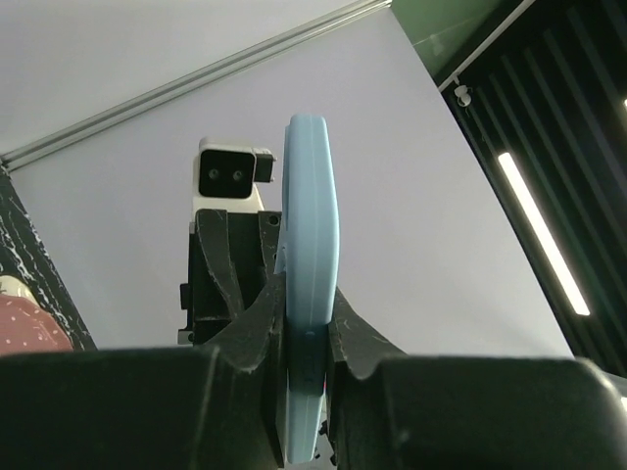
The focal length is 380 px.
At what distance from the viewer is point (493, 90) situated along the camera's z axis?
2.331 meters

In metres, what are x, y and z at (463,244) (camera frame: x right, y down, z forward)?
(0.356, 0.014, 0.911)

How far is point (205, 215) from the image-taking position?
0.266m

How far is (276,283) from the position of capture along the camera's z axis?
0.134 meters

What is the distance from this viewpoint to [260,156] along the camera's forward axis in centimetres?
29.1

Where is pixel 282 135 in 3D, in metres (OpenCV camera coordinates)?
(-0.075, -0.239, 0.886)

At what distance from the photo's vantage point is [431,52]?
2.122 m

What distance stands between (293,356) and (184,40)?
826mm

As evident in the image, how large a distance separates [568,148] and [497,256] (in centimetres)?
159.6

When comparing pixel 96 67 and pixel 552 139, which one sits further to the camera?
pixel 552 139

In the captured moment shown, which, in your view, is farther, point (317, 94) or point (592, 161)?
point (592, 161)

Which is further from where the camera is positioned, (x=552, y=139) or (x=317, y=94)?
(x=552, y=139)

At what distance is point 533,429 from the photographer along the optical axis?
31 millimetres

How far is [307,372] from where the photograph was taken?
10.5cm

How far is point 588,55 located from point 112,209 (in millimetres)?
2123

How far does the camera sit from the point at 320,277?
0.093m

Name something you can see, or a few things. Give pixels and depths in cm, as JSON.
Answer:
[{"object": "blue case", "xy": [312, 215], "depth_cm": 9.2}]

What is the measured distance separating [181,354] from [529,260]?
3048 mm
